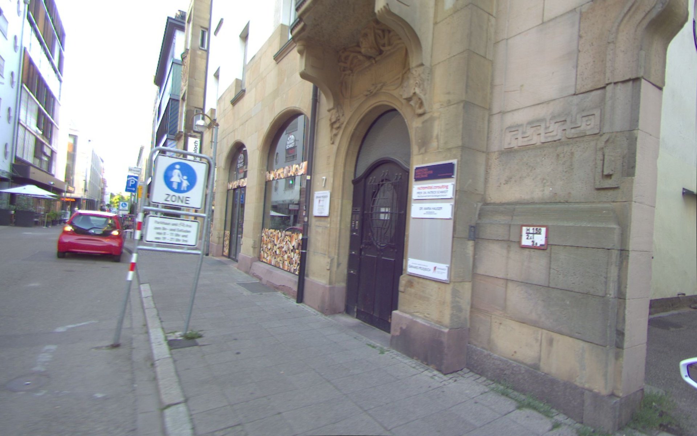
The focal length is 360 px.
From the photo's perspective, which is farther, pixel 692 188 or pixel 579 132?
pixel 692 188

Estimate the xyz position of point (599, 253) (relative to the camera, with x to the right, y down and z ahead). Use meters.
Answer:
(1.88, 0.24, 2.70)

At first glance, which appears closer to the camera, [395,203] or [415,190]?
[415,190]

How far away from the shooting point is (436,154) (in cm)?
378

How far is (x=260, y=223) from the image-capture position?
9229 mm

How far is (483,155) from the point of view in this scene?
375cm

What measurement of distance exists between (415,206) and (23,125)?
42.9 m

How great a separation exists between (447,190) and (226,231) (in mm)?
10049

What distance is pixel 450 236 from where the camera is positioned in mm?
3577

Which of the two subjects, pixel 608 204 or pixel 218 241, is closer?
pixel 608 204

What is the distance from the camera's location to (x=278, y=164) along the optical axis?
9.46 meters

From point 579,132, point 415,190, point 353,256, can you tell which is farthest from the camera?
point 353,256

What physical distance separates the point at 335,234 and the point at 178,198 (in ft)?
7.59

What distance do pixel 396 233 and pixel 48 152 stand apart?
55242 millimetres

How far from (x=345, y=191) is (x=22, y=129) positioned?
135ft

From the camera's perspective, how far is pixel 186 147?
16379mm

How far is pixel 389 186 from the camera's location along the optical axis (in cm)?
483

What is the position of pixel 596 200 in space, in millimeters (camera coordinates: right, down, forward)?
(1950, -156, 2839)

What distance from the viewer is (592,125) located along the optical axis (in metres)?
2.90

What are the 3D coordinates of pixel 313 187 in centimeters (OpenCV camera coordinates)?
(-65, -55, 619)

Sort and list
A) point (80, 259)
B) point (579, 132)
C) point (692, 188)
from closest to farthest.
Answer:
point (579, 132)
point (692, 188)
point (80, 259)

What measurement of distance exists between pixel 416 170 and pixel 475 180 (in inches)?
25.1

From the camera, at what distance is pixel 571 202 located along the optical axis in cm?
299
